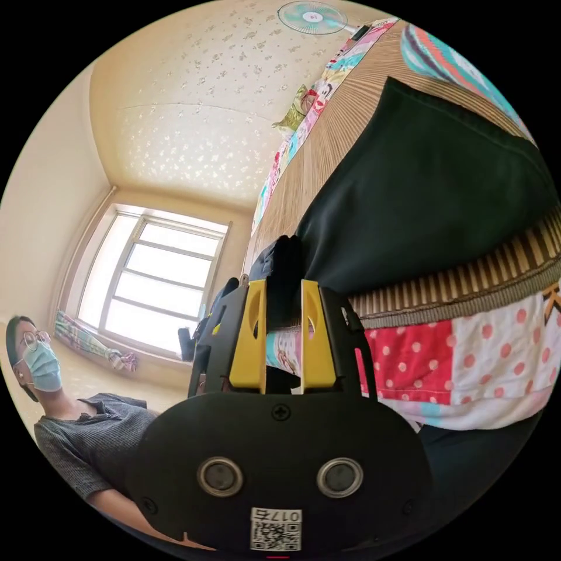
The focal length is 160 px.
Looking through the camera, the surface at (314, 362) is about 0.2 ft away.
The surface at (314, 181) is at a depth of 1.1 ft.
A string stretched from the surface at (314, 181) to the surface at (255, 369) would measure 1.4 ft.
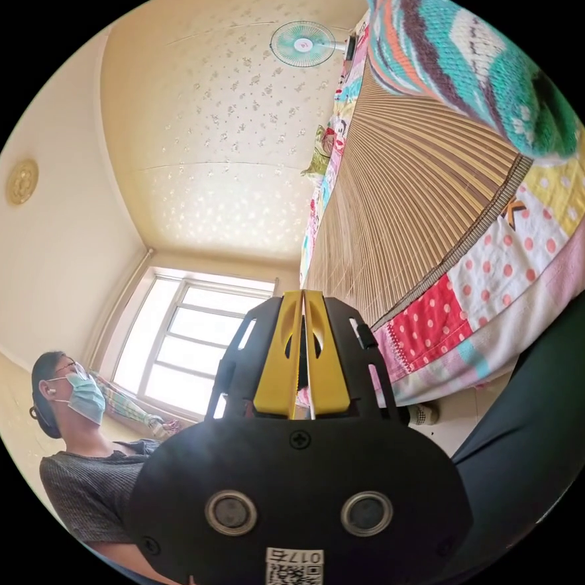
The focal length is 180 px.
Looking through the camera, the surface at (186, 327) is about 6.6 ft away.
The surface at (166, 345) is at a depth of 6.0 ft.
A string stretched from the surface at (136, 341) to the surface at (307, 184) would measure 8.6 ft.
